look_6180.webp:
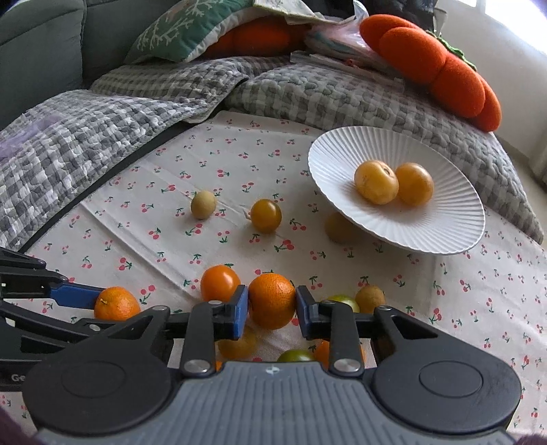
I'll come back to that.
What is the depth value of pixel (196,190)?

272 millimetres

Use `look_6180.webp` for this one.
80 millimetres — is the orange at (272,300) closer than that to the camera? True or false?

false

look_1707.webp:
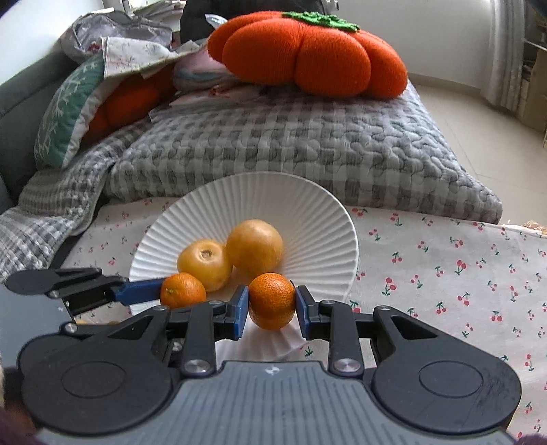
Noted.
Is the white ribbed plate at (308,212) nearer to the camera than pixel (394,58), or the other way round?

the white ribbed plate at (308,212)

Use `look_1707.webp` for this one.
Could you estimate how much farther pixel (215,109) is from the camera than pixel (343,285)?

219 millimetres

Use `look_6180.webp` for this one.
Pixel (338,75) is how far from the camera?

390 millimetres

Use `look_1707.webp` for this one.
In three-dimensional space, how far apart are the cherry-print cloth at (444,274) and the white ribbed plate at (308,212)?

153 millimetres

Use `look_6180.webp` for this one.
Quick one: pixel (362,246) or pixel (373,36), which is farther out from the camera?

pixel (373,36)

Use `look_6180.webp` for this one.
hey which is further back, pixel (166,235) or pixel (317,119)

pixel (317,119)

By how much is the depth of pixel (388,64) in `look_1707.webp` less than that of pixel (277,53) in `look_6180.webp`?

225 millimetres

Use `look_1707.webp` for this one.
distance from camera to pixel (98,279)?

151 millimetres

